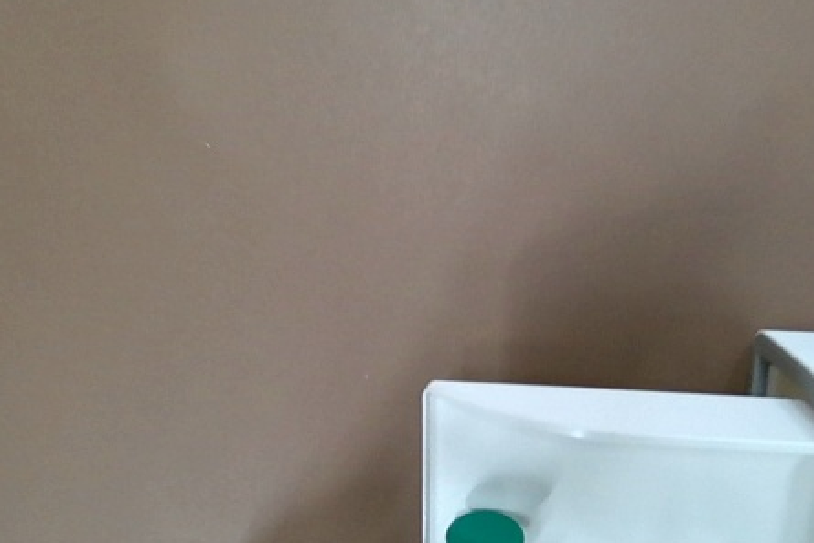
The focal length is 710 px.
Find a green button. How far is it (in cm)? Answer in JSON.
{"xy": [483, 536], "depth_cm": 34.9}
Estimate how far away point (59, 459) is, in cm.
48.3
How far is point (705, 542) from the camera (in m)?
0.348
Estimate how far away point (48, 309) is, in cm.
45.3
